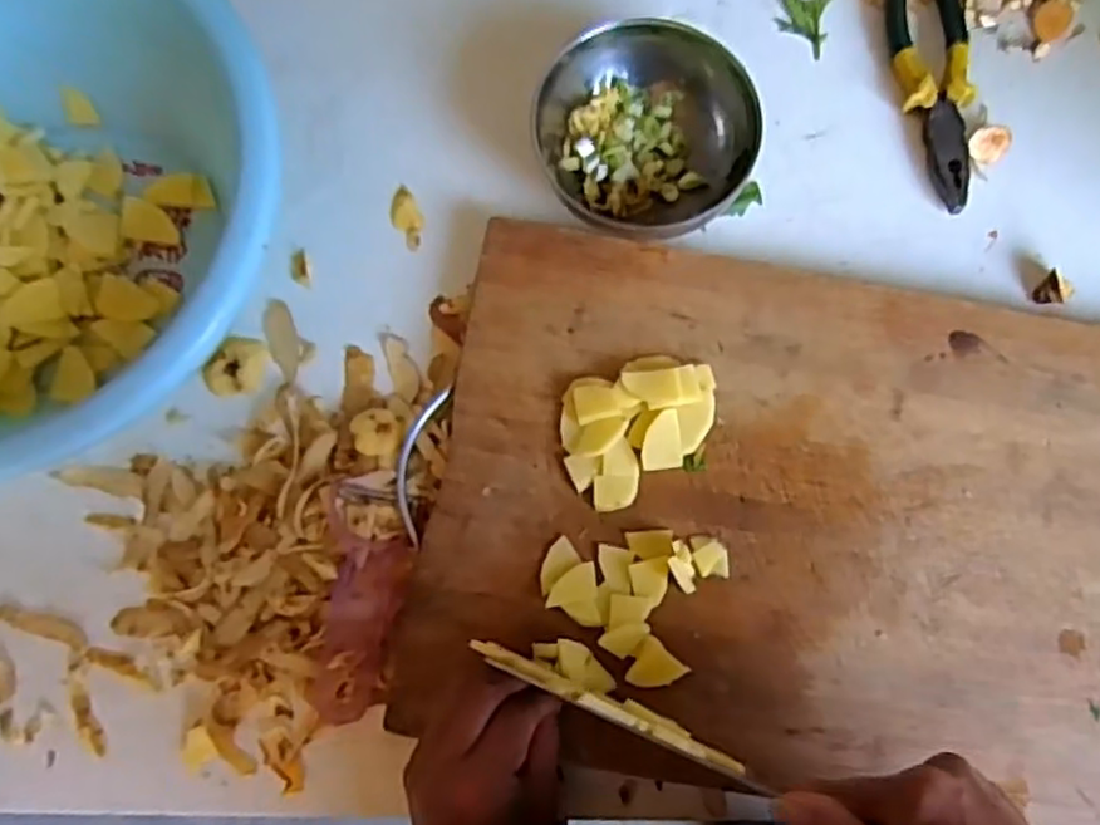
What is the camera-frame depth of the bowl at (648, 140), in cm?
55.0
